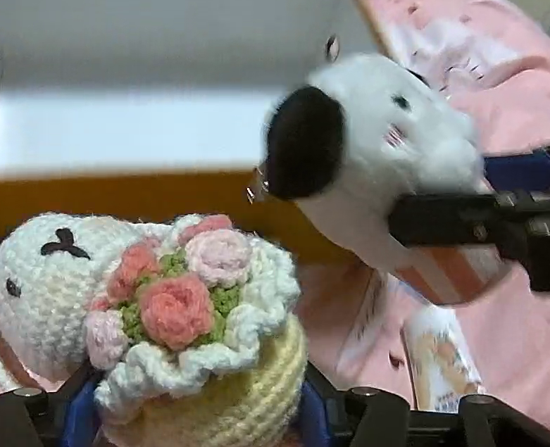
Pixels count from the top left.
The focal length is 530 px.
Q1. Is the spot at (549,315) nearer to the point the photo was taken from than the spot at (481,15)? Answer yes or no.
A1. yes

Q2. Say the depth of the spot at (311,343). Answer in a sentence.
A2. The spot at (311,343) lies at roughly 14.4 inches from the camera.

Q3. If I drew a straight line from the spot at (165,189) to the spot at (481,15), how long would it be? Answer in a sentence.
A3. The estimated distance from the spot at (481,15) to the spot at (165,189) is 21.4 inches.

